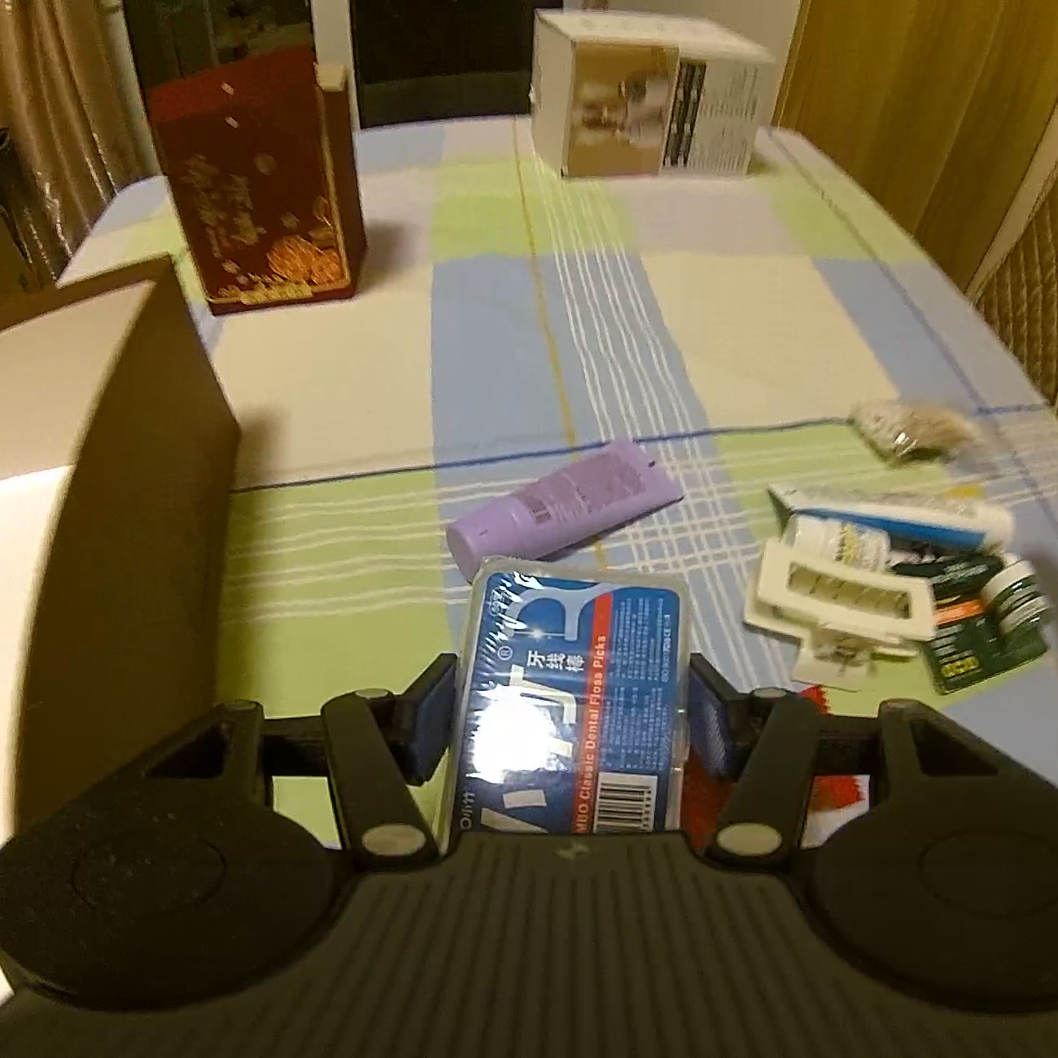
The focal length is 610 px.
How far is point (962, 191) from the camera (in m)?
0.707
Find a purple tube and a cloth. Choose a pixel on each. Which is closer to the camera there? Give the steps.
Purple tube: pixel (610, 487), depth ≈ 28.2 cm
Cloth: pixel (529, 317), depth ≈ 36.3 cm
Depths: 28.2 < 36.3
Answer: purple tube
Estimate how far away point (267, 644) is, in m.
0.237
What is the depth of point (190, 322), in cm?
22.7
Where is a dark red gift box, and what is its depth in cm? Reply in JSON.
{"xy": [253, 137], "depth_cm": 25.2}
